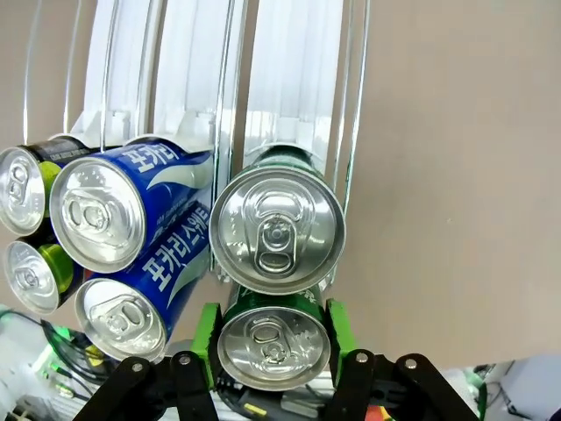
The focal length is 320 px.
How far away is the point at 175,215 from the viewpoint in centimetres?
16.3

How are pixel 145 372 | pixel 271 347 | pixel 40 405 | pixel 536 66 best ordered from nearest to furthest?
pixel 145 372
pixel 271 347
pixel 536 66
pixel 40 405

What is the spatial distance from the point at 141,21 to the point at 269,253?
0.749ft

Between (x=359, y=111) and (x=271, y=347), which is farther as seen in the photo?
(x=359, y=111)

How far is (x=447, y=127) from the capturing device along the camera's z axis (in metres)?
0.24

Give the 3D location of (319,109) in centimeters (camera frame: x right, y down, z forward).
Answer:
(2.8, -8.2, 22.9)

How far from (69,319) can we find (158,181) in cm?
29.7

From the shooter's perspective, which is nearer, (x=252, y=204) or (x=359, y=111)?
(x=252, y=204)

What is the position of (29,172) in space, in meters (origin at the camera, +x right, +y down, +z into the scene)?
(-0.134, -0.025, 0.131)

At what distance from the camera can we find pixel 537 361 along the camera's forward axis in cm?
125.3

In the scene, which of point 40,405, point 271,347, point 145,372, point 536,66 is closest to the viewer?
point 145,372

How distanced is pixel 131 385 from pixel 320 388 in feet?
1.66

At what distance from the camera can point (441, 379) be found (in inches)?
3.39

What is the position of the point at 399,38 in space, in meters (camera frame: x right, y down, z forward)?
(0.094, -0.145, 0.216)

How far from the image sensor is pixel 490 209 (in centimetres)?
25.7

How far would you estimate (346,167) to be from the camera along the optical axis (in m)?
0.25

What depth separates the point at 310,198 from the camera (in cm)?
10.7

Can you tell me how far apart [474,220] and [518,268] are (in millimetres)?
94

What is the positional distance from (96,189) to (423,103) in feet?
0.78

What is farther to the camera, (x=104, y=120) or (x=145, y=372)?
(x=104, y=120)

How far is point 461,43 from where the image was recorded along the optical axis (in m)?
0.21

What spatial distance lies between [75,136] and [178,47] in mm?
104

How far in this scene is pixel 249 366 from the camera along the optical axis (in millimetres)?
121
